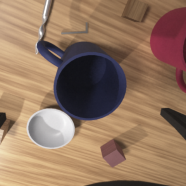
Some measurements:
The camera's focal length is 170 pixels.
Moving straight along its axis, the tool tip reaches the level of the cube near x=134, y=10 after 15.1 cm.
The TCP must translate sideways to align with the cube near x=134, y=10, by 8.2 cm to the right.
